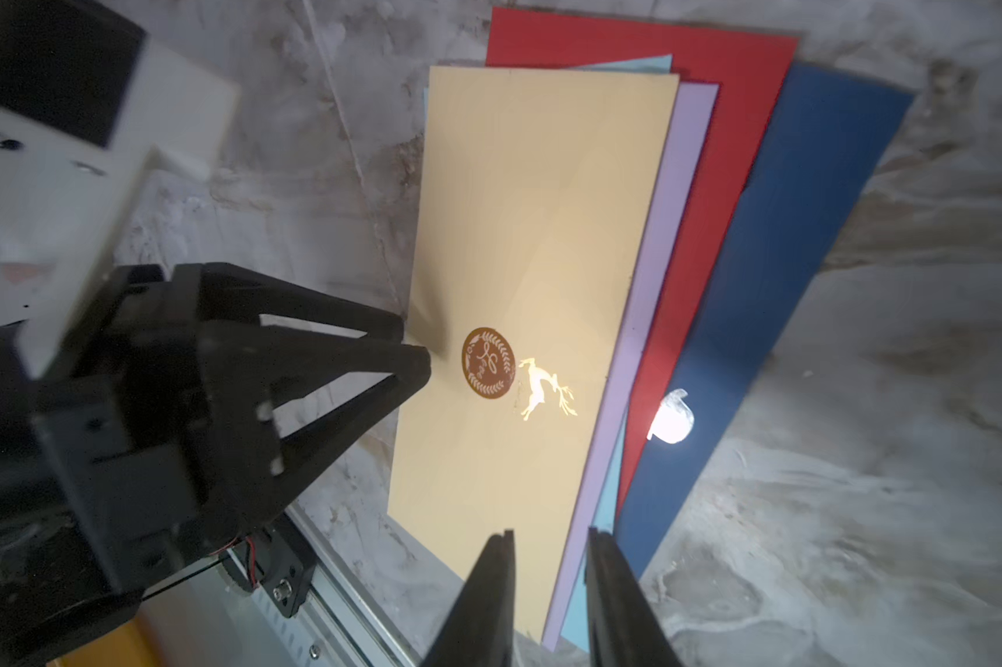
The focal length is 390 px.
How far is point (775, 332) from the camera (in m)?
0.128
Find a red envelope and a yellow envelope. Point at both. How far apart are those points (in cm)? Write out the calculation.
Red envelope: pixel (743, 61), depth ≈ 12.0 cm
Yellow envelope: pixel (545, 144), depth ≈ 15.5 cm
Gap across the image ≈ 6.1 cm
Depth gap = 15.5 - 12.0 = 3.5 cm
Straight-line distance = √(gap across the image² + depth gap²) = √(6.1² + 3.5²) = 7.0 cm
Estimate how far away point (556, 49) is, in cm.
14.6
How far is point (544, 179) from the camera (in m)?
0.157
